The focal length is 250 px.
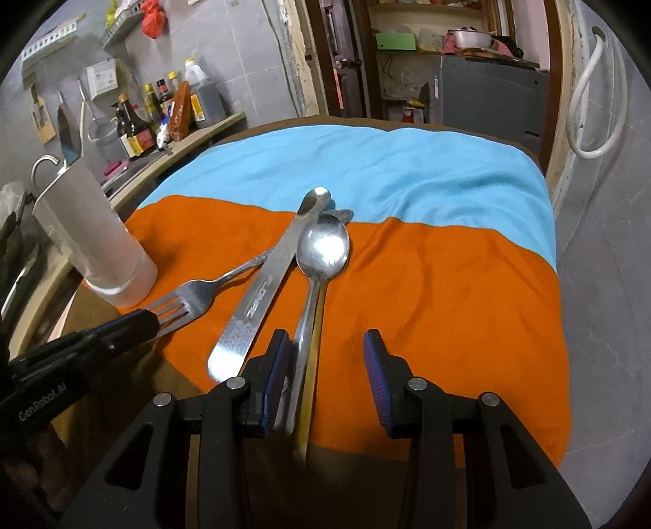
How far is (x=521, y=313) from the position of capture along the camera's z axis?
0.371 feet

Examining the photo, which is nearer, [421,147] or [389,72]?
[421,147]

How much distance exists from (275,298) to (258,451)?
0.296 feet

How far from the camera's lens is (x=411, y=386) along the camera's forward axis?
0.074 m

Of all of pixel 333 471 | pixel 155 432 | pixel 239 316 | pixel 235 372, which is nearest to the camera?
pixel 155 432

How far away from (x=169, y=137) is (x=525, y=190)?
3.052 feet

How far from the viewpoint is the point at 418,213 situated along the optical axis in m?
0.180

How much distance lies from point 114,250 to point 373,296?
0.199 meters

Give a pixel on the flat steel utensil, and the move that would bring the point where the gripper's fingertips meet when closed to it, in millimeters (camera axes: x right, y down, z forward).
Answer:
[261, 293], offset (-40, -23, 24)

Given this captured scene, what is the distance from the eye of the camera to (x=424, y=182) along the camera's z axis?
0.192 metres

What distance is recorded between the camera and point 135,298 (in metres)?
0.172

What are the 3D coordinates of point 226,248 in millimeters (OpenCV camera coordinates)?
(-78, -19, 193)

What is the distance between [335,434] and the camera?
3.77 inches

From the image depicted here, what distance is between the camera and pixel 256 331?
0.138 meters

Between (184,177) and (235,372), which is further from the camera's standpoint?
(184,177)

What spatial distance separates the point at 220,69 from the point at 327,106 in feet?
1.205

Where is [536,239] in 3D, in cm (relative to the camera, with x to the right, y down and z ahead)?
(17.5, -2.7, 14.8)

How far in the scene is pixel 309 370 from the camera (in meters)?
0.118
